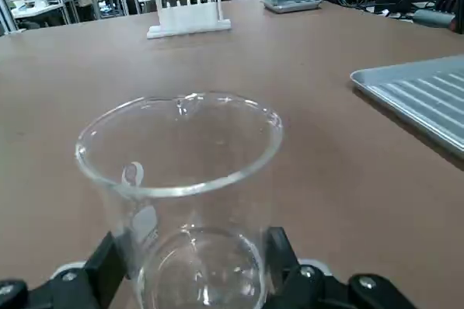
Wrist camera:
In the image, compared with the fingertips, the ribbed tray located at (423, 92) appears higher.
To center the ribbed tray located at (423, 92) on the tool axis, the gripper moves 9.4 in to the right and 2.9 in up.
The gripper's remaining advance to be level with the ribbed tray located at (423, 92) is 7.5 in.
